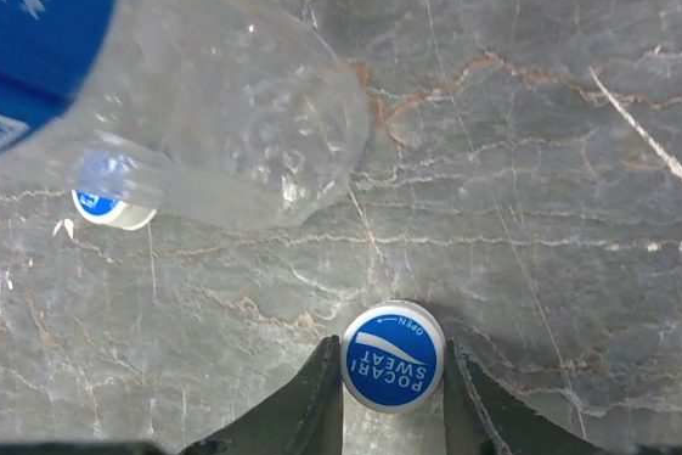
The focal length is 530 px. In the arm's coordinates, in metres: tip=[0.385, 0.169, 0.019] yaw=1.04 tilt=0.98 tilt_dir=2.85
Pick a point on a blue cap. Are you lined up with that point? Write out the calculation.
Blue cap: at (394, 353)
Going straight down, the gripper lands at: (396, 347)
Offset right in the image ~ 0.006 m
Offset up in the image ~ 0.000 m
Image right, in the arm's axes = (cos(yaw), sin(yaw)) = (cos(1.04), sin(1.04)) = (0.506, 0.862)
Image up, in the arm's axes = (-sin(yaw), cos(yaw)) = (-0.862, 0.506)
Move = offset right * image right + offset up * image up = 0.006 * (0.506, 0.862) + 0.000 * (-0.862, 0.506) = (0.003, 0.005) m
New position = tip + move = (0.385, 0.169) + (0.003, 0.005) = (0.388, 0.174) m
Distance to move = sqrt(0.003**2 + 0.005**2) = 0.006 m
Lined up (within 0.02 m)? 0.006 < 0.02, so yes
